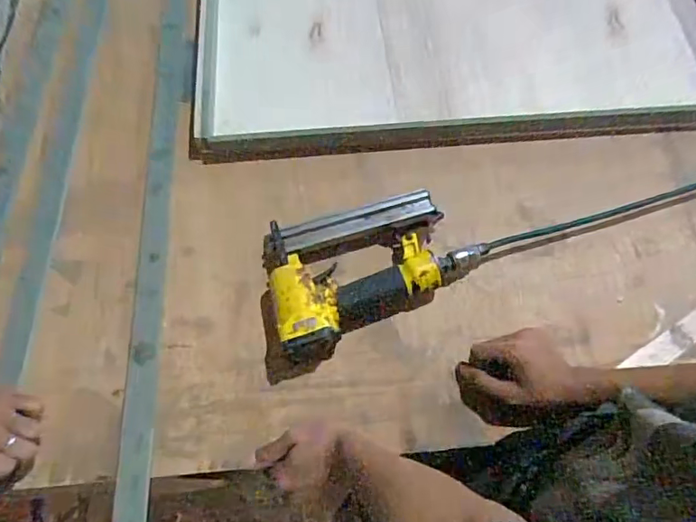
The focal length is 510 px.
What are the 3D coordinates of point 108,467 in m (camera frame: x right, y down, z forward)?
(-0.259, 0.223, 0.560)

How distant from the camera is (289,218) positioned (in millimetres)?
665

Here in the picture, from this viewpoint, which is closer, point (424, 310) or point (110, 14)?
point (424, 310)

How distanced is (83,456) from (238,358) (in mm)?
187

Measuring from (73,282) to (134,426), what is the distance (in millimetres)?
202

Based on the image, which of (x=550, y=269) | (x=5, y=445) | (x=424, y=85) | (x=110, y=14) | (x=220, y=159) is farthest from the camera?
(x=424, y=85)

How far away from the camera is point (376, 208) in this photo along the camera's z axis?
630mm

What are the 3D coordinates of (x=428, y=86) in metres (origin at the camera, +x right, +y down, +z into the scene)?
(0.170, -0.369, 1.064)

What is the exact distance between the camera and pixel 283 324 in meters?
0.551

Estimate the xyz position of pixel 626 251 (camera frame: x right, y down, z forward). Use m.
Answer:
(0.355, -0.012, 0.632)

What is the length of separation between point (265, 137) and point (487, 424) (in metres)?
0.452

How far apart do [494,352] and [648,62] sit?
99.9 centimetres

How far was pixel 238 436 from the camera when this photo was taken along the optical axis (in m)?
0.552

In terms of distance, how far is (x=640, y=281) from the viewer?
61.8cm

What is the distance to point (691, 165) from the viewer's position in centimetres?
71.9

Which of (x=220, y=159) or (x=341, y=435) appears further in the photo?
(x=220, y=159)

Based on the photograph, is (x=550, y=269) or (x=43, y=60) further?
(x=43, y=60)

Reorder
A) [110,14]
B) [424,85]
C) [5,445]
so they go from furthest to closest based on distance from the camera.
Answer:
1. [424,85]
2. [110,14]
3. [5,445]

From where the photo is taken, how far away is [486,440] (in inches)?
21.87

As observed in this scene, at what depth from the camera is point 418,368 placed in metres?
0.585

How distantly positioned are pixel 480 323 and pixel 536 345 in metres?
0.083

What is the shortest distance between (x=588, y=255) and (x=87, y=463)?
63.1 cm

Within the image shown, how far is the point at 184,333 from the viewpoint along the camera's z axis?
607mm
